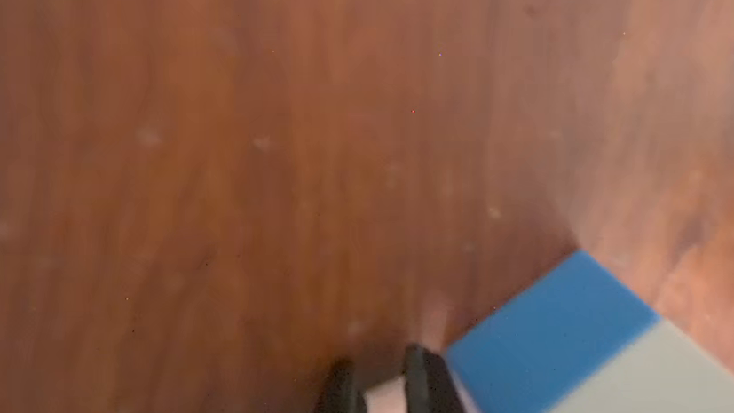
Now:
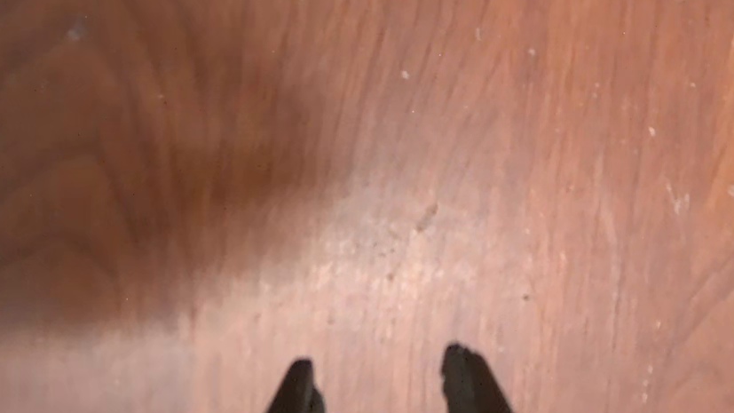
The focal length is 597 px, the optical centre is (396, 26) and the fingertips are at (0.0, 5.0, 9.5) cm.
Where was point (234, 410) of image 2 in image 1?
out of view
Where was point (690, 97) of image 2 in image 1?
[553, 152]
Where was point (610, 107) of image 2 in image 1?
[421, 193]
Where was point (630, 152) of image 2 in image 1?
[461, 248]
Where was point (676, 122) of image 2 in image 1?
[532, 192]
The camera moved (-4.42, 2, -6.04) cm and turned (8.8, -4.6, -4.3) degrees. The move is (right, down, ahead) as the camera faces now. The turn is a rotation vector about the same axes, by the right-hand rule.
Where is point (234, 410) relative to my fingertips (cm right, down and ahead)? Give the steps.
Same point in image 1: out of view, so can't triangulate
Estimated depth: about 12.8 cm
Right of the camera: about -3.5 cm
Down from the camera: about 7.7 cm
Offset = (right, down, depth) - fingertips = (-3.5, 7.7, 12.8) - (0.0, 5.0, 9.5) = (-3.5, 2.7, 3.3) cm
Between the fingers? no
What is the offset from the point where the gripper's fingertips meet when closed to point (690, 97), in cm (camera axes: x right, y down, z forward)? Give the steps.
Same point in image 1: (553, 152)
Lens distortion: small
Without the rotation = (553, 152) rotated by (-8.8, 4.6, 4.3) degrees = (600, 271)
Disparity in y = 271 - 97 = 174 px
Pixels from centre = 271 - 26 = 245 px
Depth = (focal length * move down - pixels from centre * move ahead) / disparity = (597 * 2 - 245 * (-6.04)) / 174 = (1194 - (-1479.8)) / 174 = 2673.8 / 174 = 15.4 cm
Right of the camera = (x - centre x) * depth / focal length = (690 - 396) * 15.4 / 597 = 7.6 cm
Down from the camera = (y - centre y) * depth / focal length = (97 - 26) * 15.4 / 597 = 1.8 cm
Offset = (right, down, depth) - fingertips = (7.6, 1.8, 15.4) - (0.0, 5.0, 9.5) = (7.6, -3.2, 5.9) cm
Between the fingers? no
